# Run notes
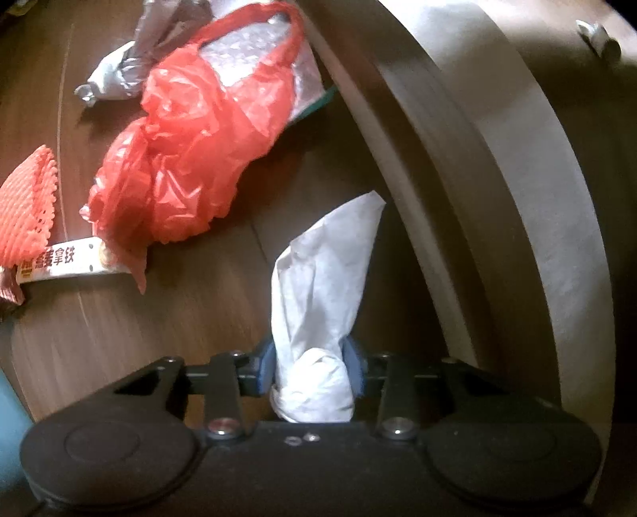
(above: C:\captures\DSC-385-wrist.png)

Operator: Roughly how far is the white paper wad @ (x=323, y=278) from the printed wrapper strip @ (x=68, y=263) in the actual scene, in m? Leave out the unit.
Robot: 0.153
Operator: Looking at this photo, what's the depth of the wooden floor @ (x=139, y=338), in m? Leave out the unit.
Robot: 0.146
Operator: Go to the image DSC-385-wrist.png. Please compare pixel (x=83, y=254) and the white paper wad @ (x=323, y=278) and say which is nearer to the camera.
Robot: white paper wad @ (x=323, y=278)
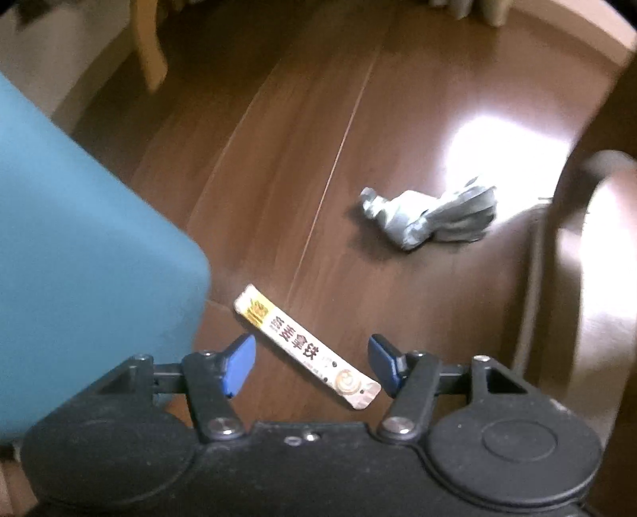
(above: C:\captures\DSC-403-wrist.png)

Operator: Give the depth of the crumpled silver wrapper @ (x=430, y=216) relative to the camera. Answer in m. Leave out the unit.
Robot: 0.260
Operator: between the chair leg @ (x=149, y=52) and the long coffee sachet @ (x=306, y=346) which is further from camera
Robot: chair leg
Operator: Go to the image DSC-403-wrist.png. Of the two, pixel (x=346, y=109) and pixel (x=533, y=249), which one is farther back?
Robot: pixel (x=346, y=109)
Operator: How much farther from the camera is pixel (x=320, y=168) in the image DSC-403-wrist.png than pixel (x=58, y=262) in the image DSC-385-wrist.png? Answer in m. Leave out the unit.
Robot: 0.176
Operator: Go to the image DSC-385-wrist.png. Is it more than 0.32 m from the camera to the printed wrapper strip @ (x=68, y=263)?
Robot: no
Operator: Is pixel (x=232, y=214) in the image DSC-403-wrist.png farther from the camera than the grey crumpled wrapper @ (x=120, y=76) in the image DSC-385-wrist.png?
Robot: yes
